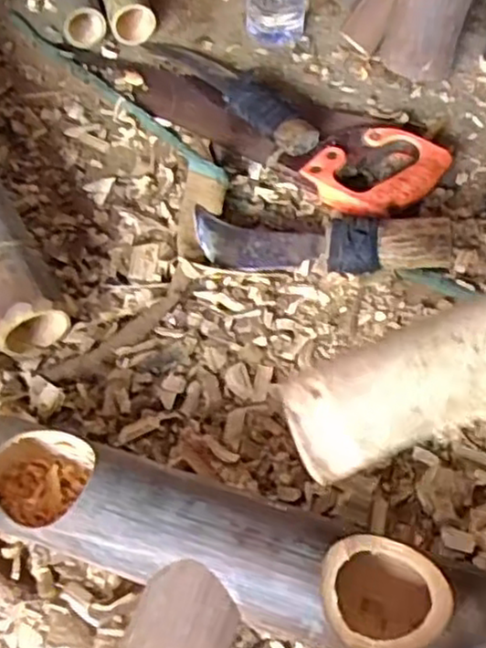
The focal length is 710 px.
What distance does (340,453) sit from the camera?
41.3 cm

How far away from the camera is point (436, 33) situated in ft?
2.32

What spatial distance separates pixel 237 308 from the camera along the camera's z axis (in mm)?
634

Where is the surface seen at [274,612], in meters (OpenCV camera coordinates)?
(0.020, 0.179, 0.455)

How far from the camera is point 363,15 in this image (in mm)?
760

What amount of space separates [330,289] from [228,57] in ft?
1.15

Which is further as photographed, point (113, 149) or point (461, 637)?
point (113, 149)

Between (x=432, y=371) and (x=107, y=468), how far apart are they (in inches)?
9.14

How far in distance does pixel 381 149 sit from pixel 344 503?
0.35m

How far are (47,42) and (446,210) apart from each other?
1.751 feet

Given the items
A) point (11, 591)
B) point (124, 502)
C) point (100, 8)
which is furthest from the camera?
point (100, 8)

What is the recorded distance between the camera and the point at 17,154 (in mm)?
761

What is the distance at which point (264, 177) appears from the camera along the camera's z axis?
28.08 inches

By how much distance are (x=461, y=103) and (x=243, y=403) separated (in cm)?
41.7

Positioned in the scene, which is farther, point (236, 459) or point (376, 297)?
point (376, 297)

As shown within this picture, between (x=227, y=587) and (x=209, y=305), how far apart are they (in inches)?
10.06

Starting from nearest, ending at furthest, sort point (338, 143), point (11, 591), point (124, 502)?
point (124, 502) < point (11, 591) < point (338, 143)

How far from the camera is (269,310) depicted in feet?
2.07

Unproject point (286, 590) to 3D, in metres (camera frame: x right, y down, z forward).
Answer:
(0.027, 0.164, 0.452)

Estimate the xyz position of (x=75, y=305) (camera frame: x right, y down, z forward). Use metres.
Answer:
(-0.152, -0.018, 0.645)

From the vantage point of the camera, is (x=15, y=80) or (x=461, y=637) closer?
(x=461, y=637)

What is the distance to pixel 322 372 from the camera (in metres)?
0.42

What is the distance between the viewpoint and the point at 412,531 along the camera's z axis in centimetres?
53.5
